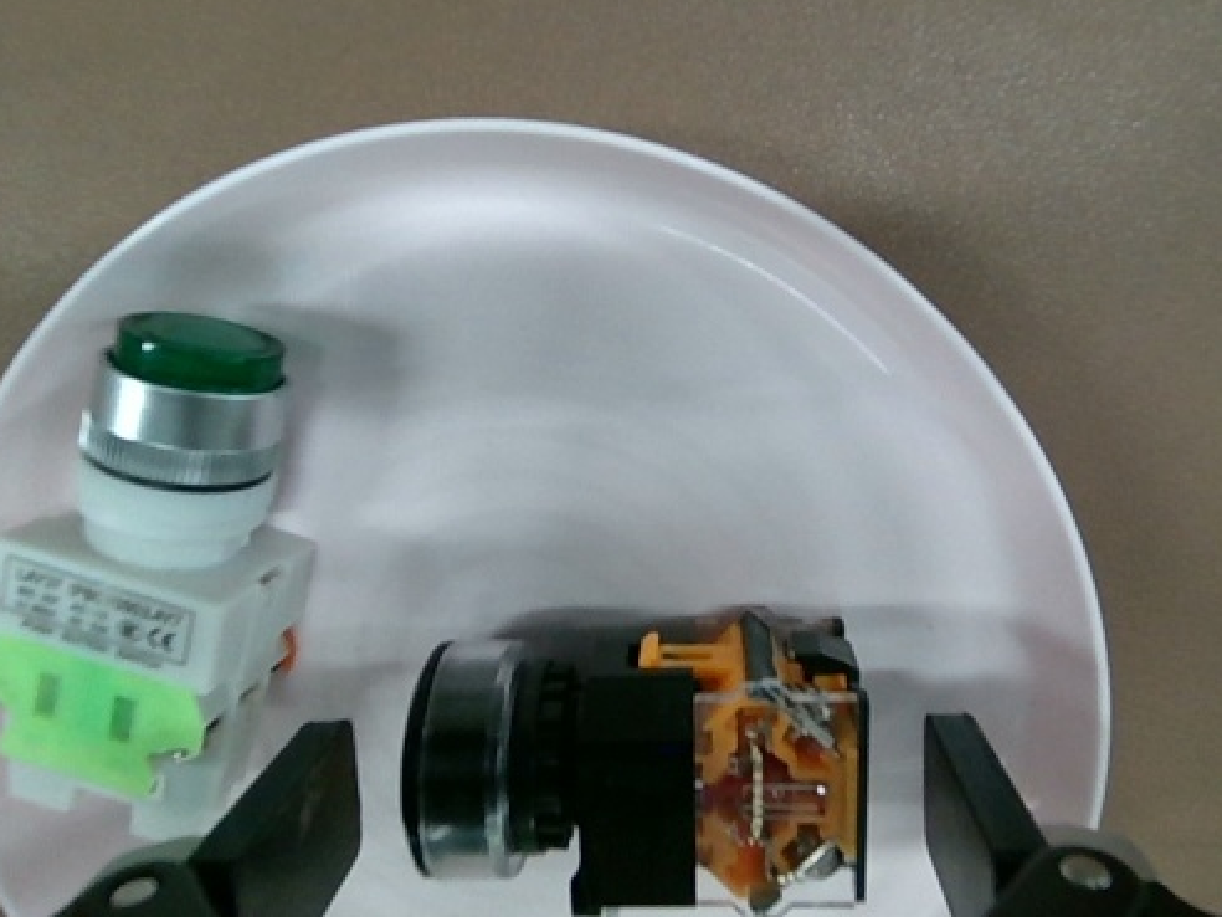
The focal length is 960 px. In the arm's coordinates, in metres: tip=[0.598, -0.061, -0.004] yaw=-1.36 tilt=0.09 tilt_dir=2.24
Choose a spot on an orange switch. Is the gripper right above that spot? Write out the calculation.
Orange switch: pixel (634, 769)
Going straight down, the gripper lands at: (640, 734)
Gap right in the picture ~ 0.003 m
Gap up in the picture ~ 0.008 m (as if seen from straight overhead; perspective puts the point's pixel below the landing spot)
Picture right, in the arm's axes = (cos(yaw), sin(yaw)) = (cos(-1.36), sin(-1.36)) = (0.209, -0.978)
Picture up, in the arm's axes = (-sin(yaw), cos(yaw)) = (0.978, 0.209)
Move = gap right * picture right + gap up * picture up = 0.003 * (0.209, -0.978) + 0.008 * (0.978, 0.209) = (0.008, -0.001) m
Target = tip + move = (0.598, -0.061) + (0.008, -0.001) = (0.606, -0.062) m
Length of the move = sqrt(0.008**2 + (-0.001)**2) = 0.008 m
Lined up (within 0.02 m)? 0.008 < 0.02, so yes
